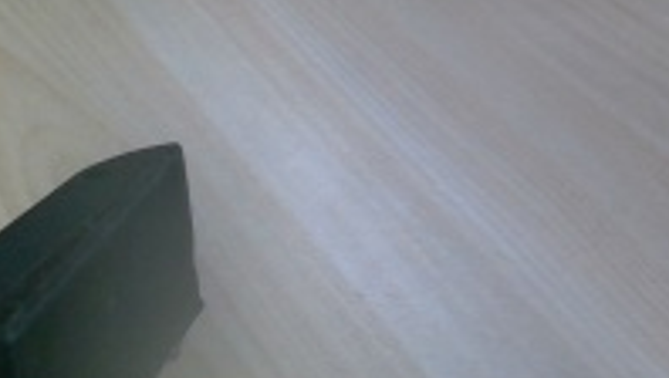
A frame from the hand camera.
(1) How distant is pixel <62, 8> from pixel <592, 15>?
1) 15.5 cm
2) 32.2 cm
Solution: 1)
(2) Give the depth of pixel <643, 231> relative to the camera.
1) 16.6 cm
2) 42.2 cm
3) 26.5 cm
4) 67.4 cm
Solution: 1)
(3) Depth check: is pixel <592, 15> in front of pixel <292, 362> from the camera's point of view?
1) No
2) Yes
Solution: 1)
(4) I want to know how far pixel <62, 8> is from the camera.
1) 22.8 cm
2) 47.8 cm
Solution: 1)
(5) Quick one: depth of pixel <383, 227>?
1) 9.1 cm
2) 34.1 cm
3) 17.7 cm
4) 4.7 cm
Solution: 3)
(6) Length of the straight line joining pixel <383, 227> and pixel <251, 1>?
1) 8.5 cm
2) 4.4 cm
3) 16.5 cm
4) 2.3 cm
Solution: 1)
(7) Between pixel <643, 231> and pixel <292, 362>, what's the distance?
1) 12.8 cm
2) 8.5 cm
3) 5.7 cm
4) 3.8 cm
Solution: 2)
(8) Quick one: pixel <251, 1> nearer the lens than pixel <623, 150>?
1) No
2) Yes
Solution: 1)
